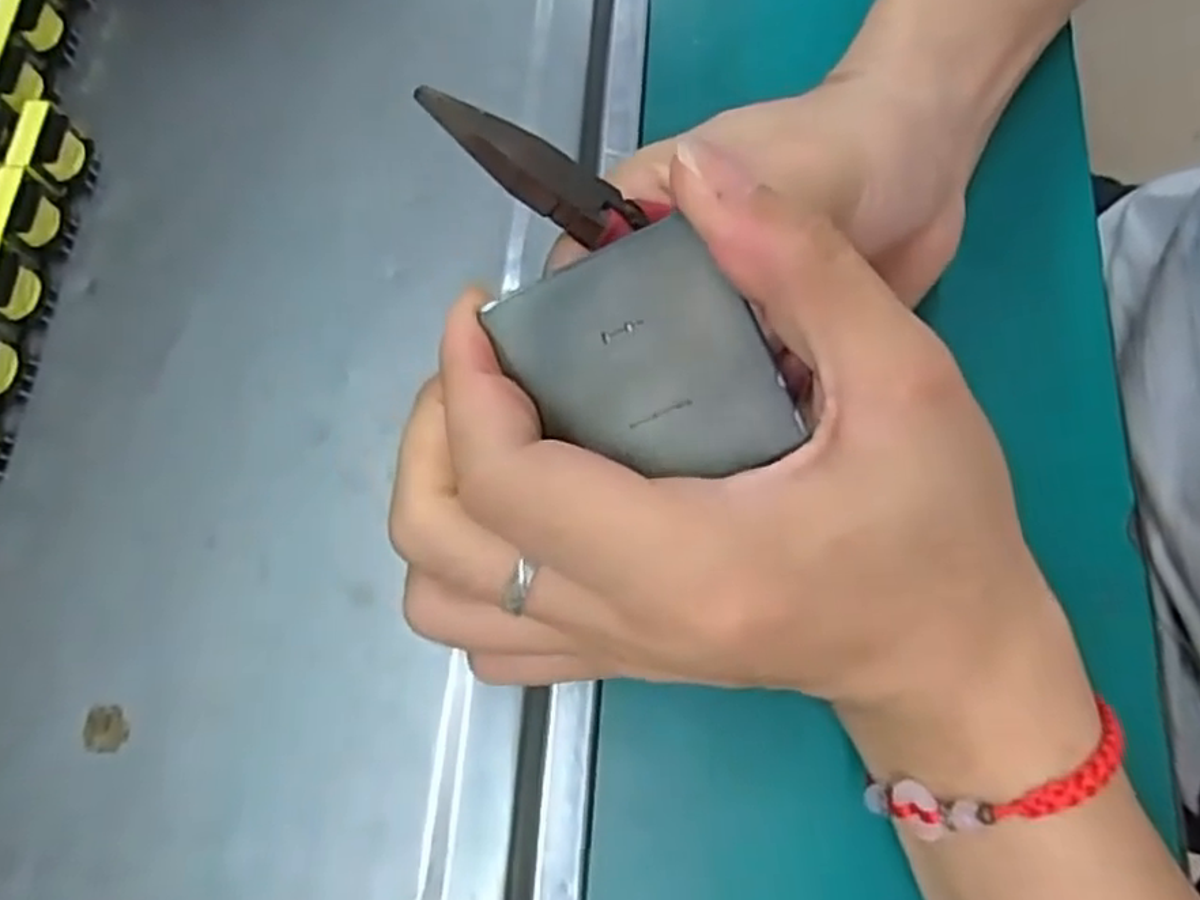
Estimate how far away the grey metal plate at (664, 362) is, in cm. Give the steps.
Edges: (585, 252), (707, 478)
Actual size ≈ 4.9 cm
Apparent size = √((707 − 585)² + (478 − 252)²) = 257 px
Focal length ≈ 870 px
Depth = focal length × actual size ÷ apparent size = 870 × 4.9 ÷ 257 = 16.6 cm
